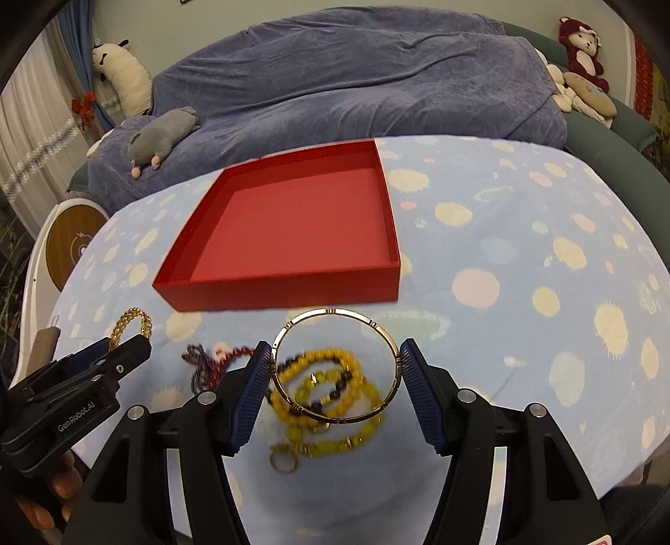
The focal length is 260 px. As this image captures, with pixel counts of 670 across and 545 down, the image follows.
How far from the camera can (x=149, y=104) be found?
1056 mm

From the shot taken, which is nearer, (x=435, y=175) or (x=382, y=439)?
(x=382, y=439)

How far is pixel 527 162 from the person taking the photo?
1.096ft

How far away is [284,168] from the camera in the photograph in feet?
1.187

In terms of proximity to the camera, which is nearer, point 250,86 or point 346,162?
point 346,162

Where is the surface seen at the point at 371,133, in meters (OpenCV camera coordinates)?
(0.119, -0.498, 0.766)

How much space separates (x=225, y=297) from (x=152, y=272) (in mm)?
193

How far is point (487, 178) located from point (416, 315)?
25.8cm

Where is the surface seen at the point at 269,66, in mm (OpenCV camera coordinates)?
(-321, -1035, 894)

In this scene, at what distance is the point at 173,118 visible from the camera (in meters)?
0.880

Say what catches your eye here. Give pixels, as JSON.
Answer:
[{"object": "thin gold bangle", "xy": [335, 312]}, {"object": "yellow bead bracelets", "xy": [331, 390]}]

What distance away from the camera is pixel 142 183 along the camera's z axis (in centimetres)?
85.4

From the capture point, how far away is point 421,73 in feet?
2.797

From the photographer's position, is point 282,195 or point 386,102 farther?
point 386,102

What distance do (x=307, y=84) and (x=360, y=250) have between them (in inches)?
44.45

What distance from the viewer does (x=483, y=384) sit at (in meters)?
0.161

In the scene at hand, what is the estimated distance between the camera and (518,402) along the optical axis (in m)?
0.144

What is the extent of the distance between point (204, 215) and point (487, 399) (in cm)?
37.5
